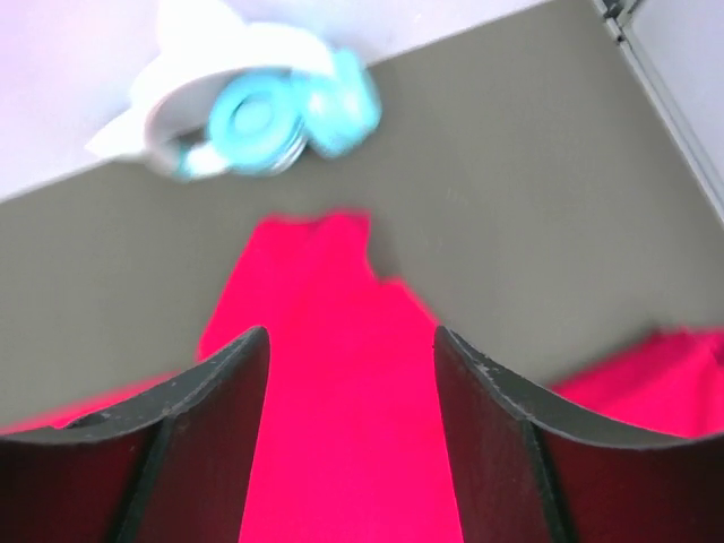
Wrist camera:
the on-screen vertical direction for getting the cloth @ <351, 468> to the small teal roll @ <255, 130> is up
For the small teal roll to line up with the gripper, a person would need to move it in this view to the right.
